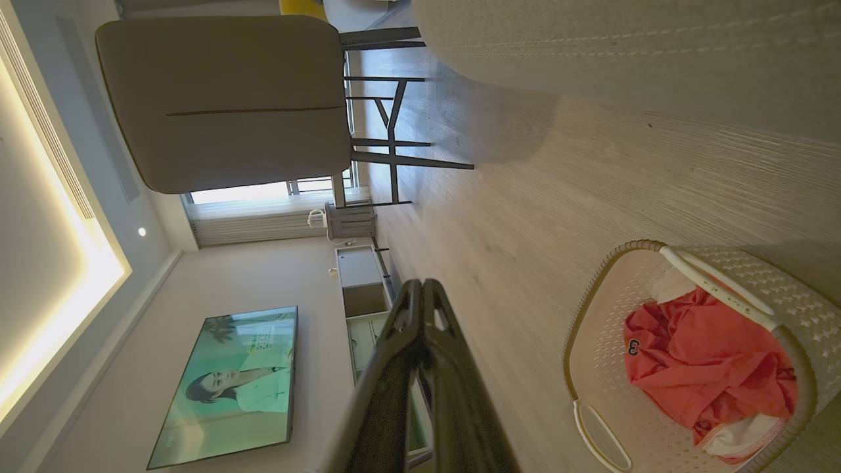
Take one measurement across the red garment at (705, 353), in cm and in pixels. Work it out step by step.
True span ≈ 14.7 cm
Endpoints: (688, 294), (725, 422)
Span in the image = √((725 - 688)² + (422 - 294)²) = 133 px
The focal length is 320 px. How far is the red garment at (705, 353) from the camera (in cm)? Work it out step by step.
Depth = focal length × true span / span in the image = 320 × 14.7 / 133 = 35.4 cm
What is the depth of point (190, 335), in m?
2.49
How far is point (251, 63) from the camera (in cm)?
77.4
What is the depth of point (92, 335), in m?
2.32
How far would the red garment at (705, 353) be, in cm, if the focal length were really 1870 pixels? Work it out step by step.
Depth = focal length × true span / span in the image = 1870 × 14.7 / 133 = 206.7 cm
